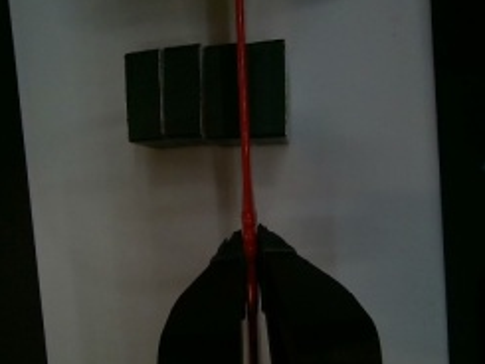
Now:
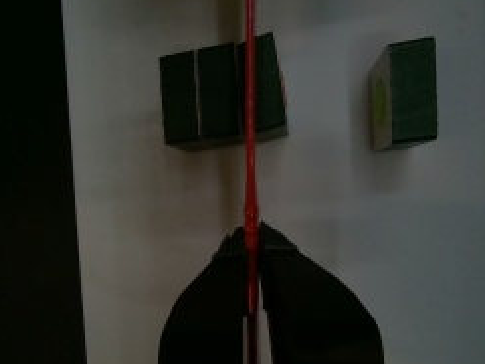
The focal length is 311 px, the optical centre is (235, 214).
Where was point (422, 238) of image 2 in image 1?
[358, 232]
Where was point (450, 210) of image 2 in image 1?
[382, 203]
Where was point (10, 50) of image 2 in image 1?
out of view
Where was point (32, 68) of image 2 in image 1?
out of view
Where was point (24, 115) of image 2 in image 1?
out of view
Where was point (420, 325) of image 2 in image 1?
hidden
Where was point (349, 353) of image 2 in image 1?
on the gripper
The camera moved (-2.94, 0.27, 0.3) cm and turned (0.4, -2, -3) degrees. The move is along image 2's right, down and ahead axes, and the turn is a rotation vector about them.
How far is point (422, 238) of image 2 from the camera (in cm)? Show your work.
Match in image 1: (358, 232)
Lens distortion: small, but non-square pixels can throw off triangulation
Depth by eye ≈ 17.8 cm
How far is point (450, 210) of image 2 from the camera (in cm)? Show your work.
Match in image 1: (382, 203)
Lens distortion: small
With the camera's turn undone = (382, 203) rotated by (-0.4, 2, 3) degrees = (396, 213)
Shift in x = 396 - 450 = -54 px
Pixels from centre = 396 - 235 = 161 px
Depth = (focal length · move right - pixels from centre · move ahead) / shift = (311 · (-2.94) - 161 · 0.3) / (-54) = (-914.34 - 48.3) / (-54) = -962.64 / (-54) = 17.8 cm
